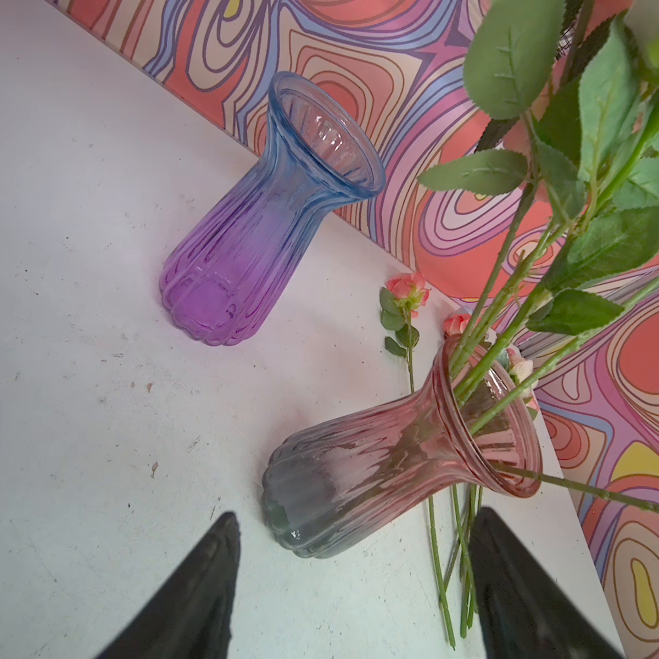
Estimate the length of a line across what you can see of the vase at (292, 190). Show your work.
True size ≈ 22.6 cm
Edge pixels: (205, 342), (341, 108)
Size in the image = √((341 − 205)² + (342 − 108)²) = 271 px
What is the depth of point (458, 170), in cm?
19.3
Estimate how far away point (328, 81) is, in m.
0.56
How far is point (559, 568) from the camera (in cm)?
59.2
